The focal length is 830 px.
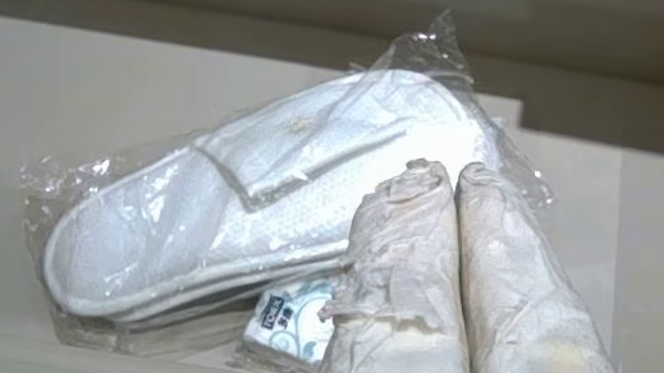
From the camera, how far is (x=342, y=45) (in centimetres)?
57.1

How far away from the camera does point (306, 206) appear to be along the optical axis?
17.98 inches

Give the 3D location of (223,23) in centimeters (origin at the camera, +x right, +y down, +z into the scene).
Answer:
(-7.2, -11.0, 57.7)

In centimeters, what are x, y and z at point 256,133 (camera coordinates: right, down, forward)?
(-4.2, -3.0, 48.2)

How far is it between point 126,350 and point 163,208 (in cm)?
8.8

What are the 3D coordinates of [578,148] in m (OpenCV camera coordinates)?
(0.167, -0.025, 0.547)

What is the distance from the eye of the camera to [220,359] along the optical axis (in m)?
0.491

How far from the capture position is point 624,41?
0.520m

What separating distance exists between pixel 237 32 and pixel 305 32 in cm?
4.6

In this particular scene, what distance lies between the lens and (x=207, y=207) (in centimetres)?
47.4

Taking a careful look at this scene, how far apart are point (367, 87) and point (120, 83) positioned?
0.184m

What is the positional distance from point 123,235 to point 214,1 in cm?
17.8

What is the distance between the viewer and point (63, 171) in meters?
0.542

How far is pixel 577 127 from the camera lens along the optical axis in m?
0.553

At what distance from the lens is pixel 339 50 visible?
57.0cm

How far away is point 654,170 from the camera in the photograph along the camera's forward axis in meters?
0.541

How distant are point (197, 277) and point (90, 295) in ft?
0.222
